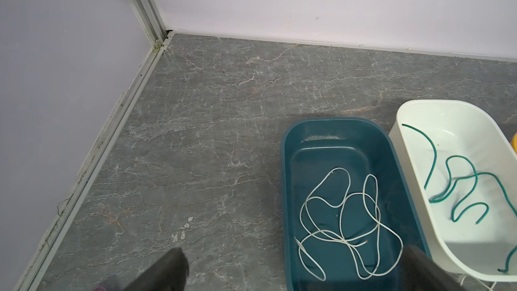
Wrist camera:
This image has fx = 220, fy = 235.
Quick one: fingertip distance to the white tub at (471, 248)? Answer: 35.2 cm from the fingertips.
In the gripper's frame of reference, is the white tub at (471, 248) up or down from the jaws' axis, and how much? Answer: It's 18.2 cm down.
